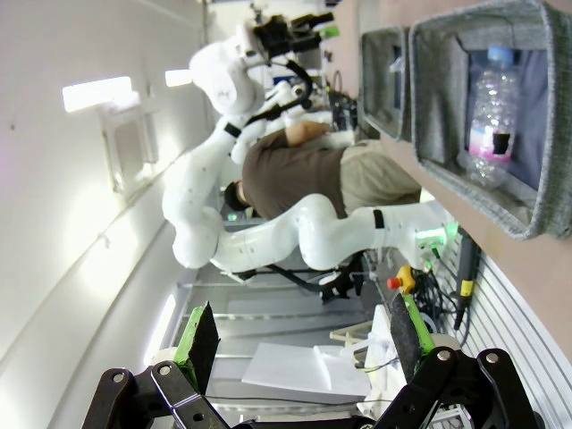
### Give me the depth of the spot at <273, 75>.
The camera is 5.48 meters from the spot at <273, 75>.

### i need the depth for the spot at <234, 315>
About 3.89 meters from the camera.

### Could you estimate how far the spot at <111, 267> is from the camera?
It's about 2.35 meters away.

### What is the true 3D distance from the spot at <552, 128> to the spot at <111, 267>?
Roughly 2.72 meters.

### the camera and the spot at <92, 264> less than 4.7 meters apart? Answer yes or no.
yes

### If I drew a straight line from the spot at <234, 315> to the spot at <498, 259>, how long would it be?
approx 3.79 meters

